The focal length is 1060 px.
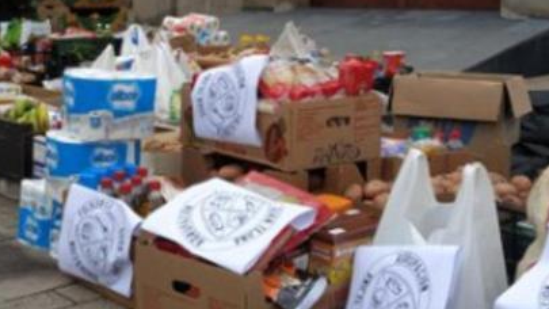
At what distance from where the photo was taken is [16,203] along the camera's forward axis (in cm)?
574

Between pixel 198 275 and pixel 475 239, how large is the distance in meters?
0.87

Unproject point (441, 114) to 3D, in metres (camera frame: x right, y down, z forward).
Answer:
(0.78, -0.19, 4.94)

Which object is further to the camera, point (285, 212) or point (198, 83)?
point (198, 83)

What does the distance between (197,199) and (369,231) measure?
1.94 ft

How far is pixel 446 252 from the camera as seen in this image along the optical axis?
10.2ft

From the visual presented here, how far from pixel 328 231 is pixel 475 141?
161 cm

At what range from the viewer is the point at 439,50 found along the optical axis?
931 centimetres

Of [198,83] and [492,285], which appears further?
[198,83]

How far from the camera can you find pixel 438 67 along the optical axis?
8.63 meters

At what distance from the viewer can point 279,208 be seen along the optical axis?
3436 millimetres

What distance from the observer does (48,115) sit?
5.82 metres

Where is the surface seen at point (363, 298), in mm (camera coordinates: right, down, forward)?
(283, 457, 3331)

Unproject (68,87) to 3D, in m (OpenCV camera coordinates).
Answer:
(-0.89, -0.29, 4.58)

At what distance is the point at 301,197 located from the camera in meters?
3.72

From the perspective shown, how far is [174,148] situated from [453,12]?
7.29 metres

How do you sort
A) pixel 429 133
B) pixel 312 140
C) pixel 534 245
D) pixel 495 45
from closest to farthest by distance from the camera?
pixel 534 245, pixel 312 140, pixel 429 133, pixel 495 45

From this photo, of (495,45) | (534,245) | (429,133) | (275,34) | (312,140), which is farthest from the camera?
(275,34)

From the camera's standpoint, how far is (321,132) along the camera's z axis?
4.22m

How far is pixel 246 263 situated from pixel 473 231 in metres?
0.70

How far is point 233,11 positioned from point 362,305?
1050 centimetres

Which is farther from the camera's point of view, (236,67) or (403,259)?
(236,67)

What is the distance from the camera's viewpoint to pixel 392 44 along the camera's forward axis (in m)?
9.93
